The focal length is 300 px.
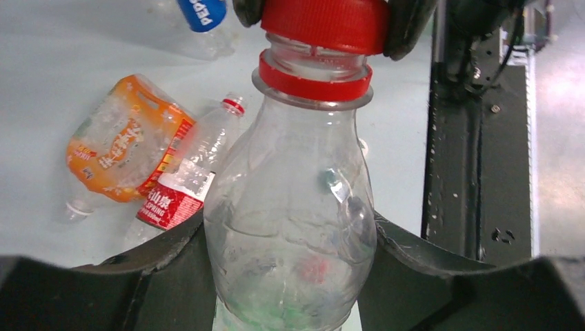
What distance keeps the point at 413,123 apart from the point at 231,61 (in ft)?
0.89

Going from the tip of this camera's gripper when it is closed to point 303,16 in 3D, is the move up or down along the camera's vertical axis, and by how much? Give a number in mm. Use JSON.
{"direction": "up", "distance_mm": 47}

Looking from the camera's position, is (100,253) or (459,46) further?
(459,46)

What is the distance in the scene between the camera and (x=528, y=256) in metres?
0.34

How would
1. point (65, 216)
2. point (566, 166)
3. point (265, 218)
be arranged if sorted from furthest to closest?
point (65, 216), point (566, 166), point (265, 218)

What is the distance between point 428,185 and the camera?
0.37 m

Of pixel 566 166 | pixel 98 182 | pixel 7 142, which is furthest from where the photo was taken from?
pixel 7 142

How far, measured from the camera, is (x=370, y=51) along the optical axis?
62mm

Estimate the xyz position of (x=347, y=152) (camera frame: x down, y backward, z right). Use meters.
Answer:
(-0.004, -0.083, 0.015)

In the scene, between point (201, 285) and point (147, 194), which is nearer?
point (201, 285)

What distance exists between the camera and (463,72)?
1.292 feet

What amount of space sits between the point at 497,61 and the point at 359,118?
20.1 cm

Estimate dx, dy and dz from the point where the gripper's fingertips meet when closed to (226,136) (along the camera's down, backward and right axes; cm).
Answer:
(-5.4, -21.3, -8.1)

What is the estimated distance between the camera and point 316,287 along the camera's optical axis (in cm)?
8.8

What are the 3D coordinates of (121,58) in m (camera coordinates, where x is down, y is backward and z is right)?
(-0.164, -0.447, -0.263)

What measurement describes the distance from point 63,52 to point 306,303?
1.845 feet

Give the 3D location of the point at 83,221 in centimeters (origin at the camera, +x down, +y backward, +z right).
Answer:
(7.3, -38.8, -27.9)

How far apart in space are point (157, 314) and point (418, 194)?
35.4 cm

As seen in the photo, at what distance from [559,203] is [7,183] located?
2.372 ft

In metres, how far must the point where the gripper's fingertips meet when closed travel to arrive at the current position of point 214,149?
0.23

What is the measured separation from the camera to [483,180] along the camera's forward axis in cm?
36.5

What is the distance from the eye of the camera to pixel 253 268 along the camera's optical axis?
0.289ft

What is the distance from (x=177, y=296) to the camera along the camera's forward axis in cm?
8.2

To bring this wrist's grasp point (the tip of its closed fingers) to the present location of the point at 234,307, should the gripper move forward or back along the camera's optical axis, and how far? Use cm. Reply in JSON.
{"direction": "back", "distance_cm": 5.0}

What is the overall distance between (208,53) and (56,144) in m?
0.25

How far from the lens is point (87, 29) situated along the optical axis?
465mm

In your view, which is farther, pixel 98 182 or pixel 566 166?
pixel 566 166
